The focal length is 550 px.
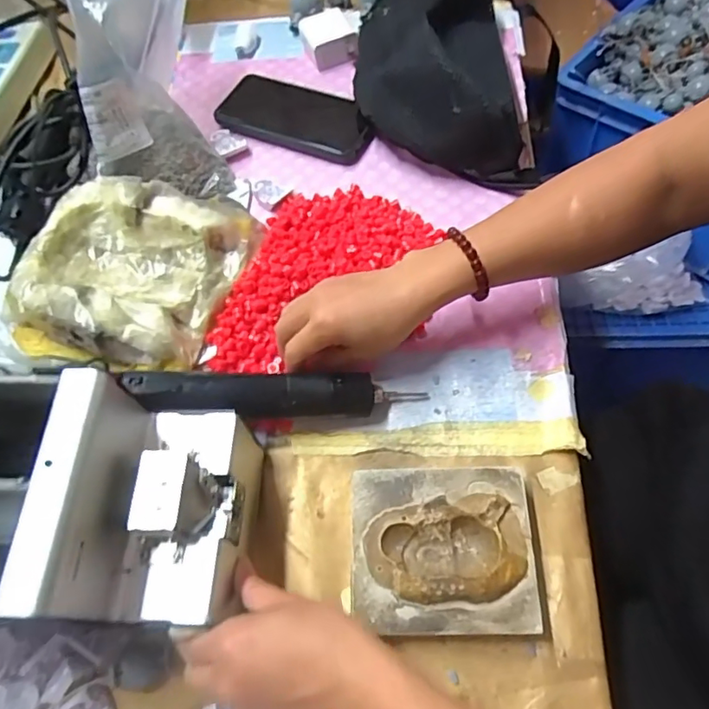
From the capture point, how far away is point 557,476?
388 millimetres

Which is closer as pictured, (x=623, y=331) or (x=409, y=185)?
(x=409, y=185)

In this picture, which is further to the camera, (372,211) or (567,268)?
(372,211)

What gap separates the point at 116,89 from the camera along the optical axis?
495 mm

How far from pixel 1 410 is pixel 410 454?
0.272 m

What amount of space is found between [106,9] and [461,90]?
1.010ft

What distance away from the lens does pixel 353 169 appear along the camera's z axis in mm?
560

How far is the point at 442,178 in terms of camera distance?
52.9cm

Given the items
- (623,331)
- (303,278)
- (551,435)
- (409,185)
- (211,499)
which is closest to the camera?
(211,499)

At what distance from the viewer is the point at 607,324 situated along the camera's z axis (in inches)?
34.32

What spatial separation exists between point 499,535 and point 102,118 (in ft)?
1.583

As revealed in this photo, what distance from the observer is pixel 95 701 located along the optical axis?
340 millimetres

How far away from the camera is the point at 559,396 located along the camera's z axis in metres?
0.410

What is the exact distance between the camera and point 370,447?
412 mm

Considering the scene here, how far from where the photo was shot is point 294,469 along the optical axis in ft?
1.348

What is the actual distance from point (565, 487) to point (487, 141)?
12.09 inches

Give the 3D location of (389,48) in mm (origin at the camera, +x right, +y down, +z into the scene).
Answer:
(34, -294, 537)

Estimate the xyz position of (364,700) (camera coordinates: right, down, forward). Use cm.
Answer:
(0.5, 16.4, 25.5)

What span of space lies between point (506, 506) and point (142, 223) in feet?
1.261

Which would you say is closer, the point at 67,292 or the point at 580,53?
the point at 67,292

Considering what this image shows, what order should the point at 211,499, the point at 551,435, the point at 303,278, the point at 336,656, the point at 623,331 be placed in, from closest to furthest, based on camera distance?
the point at 336,656 < the point at 211,499 < the point at 551,435 < the point at 303,278 < the point at 623,331

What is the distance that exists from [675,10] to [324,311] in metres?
0.900

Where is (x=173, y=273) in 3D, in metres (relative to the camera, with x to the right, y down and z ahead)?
(-0.159, -0.070, 0.489)
